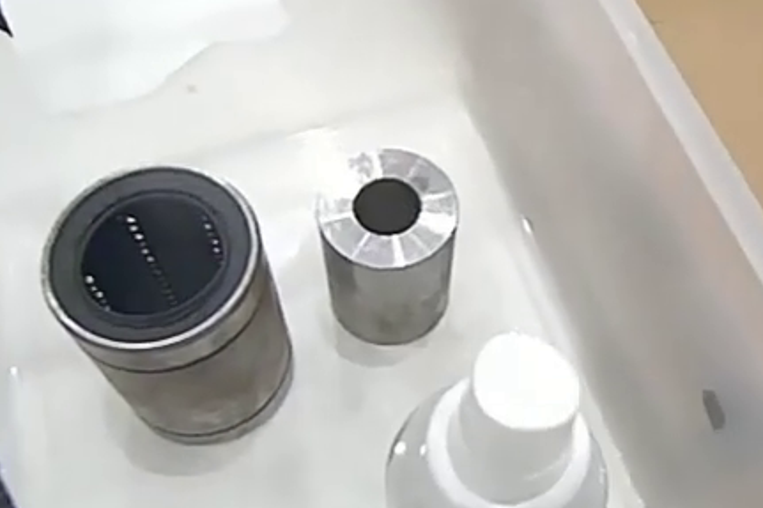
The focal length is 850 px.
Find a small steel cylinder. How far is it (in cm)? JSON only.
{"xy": [393, 213], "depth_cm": 22.8}
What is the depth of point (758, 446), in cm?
18.1
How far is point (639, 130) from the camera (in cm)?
19.4
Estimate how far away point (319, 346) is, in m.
0.258
